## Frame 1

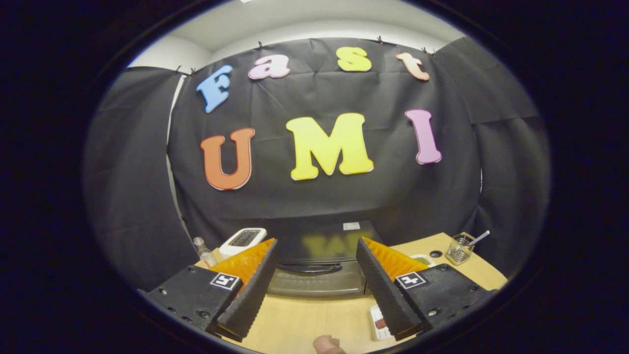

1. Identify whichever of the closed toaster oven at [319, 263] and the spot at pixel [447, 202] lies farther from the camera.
The spot at pixel [447, 202] is the farther one.
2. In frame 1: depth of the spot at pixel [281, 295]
Roughly 0.31 m from the viewpoint.
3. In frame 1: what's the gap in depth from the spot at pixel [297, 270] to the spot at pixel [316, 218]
The spot at pixel [316, 218] is farther by 0.37 m.
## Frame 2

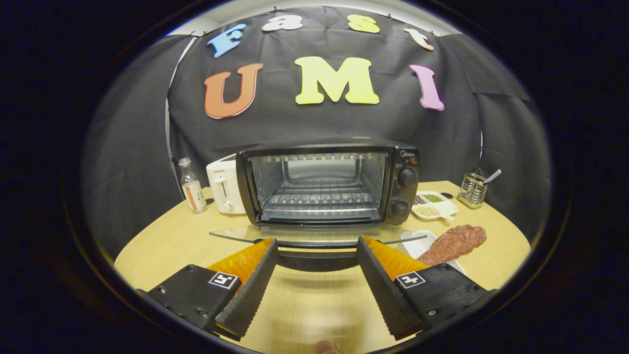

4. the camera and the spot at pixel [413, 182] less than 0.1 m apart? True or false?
false
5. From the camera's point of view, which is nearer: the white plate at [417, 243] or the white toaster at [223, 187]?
That would be the white plate.
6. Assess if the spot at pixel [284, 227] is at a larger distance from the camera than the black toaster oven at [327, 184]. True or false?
false
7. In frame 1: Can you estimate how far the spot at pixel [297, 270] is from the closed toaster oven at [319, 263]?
0.05 m or so.
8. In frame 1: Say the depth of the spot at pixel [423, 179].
0.61 m or so.
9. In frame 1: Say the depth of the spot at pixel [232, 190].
Roughly 0.64 m from the viewpoint.
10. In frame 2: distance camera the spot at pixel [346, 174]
0.49 m, roughly.
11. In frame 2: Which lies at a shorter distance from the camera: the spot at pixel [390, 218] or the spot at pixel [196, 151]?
I'd say the spot at pixel [390, 218].
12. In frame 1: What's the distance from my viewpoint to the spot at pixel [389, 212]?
Somewhere near 0.63 m.
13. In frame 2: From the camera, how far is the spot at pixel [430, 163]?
The spot at pixel [430, 163] sits about 0.63 m away.
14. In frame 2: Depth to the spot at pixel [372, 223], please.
0.30 m.
